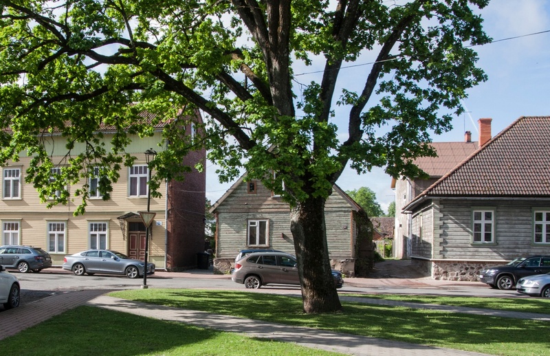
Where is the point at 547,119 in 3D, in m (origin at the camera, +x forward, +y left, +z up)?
(31.30, -15.59, 3.32)

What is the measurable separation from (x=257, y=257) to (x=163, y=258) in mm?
12868

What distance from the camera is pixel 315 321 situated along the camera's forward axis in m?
12.2

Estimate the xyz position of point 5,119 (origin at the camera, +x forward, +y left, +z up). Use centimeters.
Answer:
(1463, 722, 157)

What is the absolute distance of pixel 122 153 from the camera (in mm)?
34125

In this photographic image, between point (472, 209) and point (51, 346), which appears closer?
point (51, 346)

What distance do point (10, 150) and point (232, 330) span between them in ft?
29.7

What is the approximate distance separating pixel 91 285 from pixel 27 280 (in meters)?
3.60

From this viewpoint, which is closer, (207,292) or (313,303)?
(313,303)

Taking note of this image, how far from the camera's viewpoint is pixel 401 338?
34.4 ft

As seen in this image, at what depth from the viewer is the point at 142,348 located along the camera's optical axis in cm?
898

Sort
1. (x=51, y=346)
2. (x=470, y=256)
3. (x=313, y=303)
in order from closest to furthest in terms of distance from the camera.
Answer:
(x=51, y=346) < (x=313, y=303) < (x=470, y=256)

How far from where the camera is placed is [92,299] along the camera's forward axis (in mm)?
15844

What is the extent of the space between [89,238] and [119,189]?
3873mm

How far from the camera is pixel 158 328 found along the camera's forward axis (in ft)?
35.7

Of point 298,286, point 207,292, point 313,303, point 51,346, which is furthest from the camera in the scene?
point 298,286

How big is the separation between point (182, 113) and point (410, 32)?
6806 millimetres

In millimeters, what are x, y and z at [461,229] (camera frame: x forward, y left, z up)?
(28656, -9774, -2718)

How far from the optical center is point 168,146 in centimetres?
1512

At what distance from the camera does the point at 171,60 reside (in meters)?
13.1

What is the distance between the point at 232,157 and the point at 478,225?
755 inches

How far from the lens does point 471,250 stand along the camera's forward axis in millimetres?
28469

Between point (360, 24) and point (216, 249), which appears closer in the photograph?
point (360, 24)
